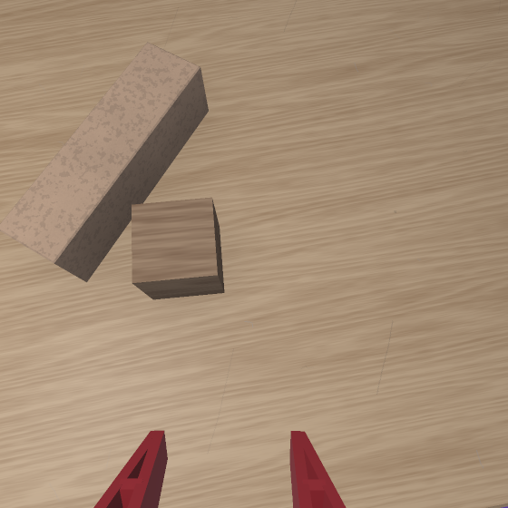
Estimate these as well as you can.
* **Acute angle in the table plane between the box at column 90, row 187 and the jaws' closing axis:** 60 deg
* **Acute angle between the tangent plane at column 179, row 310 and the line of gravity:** 90 deg
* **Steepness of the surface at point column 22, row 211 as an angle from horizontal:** 0 deg
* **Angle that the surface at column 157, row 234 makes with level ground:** 0 deg
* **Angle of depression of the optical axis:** 73 deg
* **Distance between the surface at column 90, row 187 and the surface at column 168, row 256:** 5.8 cm
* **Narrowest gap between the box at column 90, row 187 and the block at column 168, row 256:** 1.6 cm
